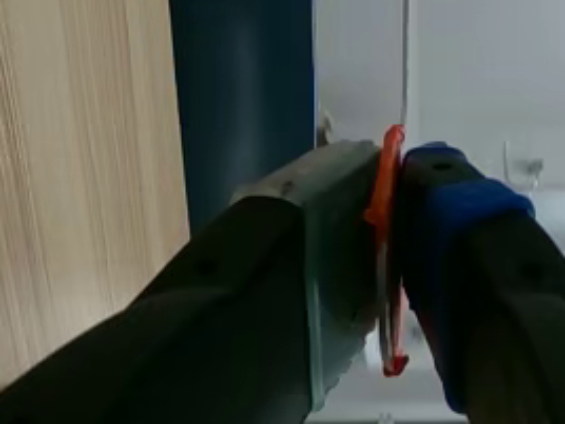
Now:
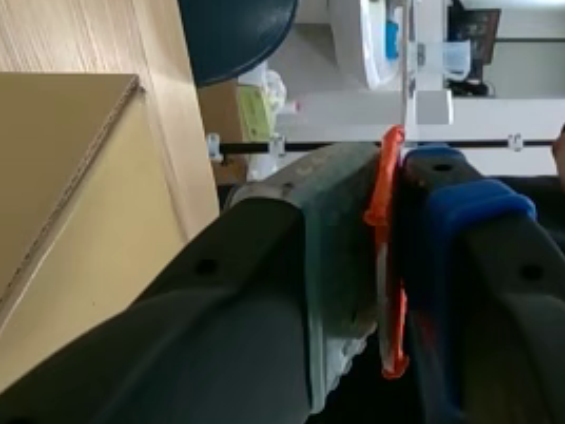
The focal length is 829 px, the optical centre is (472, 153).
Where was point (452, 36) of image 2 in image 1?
hidden
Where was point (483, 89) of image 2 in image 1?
hidden
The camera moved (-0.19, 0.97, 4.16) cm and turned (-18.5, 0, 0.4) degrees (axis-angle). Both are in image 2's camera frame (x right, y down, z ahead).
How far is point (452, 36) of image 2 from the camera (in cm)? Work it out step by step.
Match in image 1: hidden, so can't triangulate
Depth by eye ≈ 283.4 cm
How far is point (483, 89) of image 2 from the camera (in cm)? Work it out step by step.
Match in image 1: hidden, so can't triangulate
Depth by eye ≈ 302.0 cm
